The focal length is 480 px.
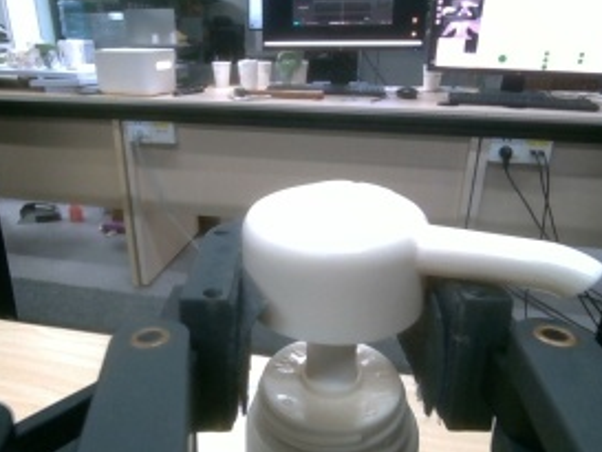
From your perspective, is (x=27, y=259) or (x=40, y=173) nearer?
(x=40, y=173)

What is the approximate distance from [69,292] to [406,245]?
1968 mm

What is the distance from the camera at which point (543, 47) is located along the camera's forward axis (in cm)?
161.1

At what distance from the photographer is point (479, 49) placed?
65.57 inches

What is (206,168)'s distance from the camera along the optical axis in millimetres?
1651

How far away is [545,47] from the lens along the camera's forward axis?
160.8cm

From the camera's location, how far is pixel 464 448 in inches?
16.56

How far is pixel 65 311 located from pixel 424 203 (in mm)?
1306

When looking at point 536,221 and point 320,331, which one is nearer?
point 320,331

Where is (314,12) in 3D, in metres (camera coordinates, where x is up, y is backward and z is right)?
(0.796, -1.783, 0.048)

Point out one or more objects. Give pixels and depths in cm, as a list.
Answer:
- ribbed collar (334, 424): 8.4 cm

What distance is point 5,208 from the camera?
252.9cm

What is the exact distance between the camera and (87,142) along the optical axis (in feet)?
5.552

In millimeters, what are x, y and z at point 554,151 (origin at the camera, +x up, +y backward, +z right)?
(217, -1410, 732)

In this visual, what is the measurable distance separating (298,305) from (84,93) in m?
1.807

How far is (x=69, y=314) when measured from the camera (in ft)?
5.502

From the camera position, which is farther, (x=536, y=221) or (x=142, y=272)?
(x=142, y=272)

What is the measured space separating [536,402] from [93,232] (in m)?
2.481
